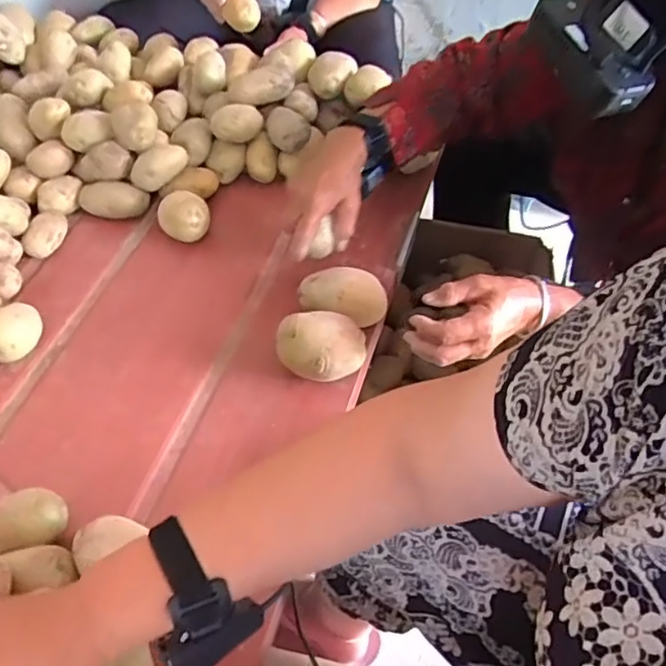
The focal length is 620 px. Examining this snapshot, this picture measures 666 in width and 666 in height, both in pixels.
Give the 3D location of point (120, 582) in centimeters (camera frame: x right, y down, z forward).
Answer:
(-12.3, 14.5, 35.2)

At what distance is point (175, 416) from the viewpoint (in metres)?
0.64

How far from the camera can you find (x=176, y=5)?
1.11 m

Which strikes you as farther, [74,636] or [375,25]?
[375,25]

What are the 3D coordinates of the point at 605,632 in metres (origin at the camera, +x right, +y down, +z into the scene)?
(0.123, 0.136, 0.279)

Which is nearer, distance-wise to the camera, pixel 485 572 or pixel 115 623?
pixel 115 623

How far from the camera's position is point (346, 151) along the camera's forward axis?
0.71 metres

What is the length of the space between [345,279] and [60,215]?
39.3 cm

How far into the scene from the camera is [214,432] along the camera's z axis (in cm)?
62.5

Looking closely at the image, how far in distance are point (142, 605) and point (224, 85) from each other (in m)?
0.73

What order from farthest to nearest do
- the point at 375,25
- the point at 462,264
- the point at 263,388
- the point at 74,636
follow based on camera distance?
the point at 375,25 > the point at 462,264 > the point at 263,388 > the point at 74,636

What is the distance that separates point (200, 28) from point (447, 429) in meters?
1.01

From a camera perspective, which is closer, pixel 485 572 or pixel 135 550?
pixel 135 550

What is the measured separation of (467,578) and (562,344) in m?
0.28

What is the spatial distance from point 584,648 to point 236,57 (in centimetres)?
85.0

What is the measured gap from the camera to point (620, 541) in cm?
27.3

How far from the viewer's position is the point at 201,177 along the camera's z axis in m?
0.82

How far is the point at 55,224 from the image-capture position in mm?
780

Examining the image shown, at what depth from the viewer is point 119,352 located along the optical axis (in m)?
0.70

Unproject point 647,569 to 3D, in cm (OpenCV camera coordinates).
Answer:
(13.4, 10.1, 26.4)

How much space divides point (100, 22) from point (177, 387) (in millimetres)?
633

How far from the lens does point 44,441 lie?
0.61 metres

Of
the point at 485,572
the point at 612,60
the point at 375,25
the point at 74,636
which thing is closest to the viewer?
the point at 74,636
